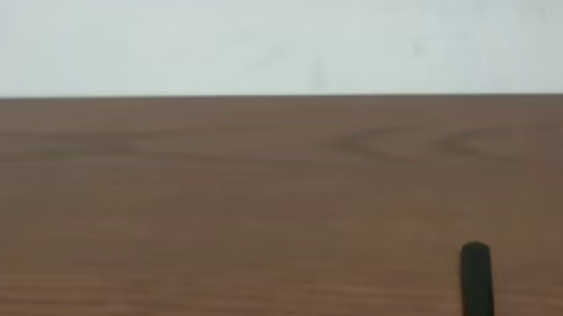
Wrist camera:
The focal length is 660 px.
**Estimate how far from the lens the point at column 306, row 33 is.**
approximately 0.585 meters

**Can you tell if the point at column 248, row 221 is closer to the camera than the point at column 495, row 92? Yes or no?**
yes

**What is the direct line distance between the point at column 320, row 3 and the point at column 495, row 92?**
approximately 0.174 meters

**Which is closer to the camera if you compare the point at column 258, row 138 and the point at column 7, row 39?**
the point at column 258, row 138

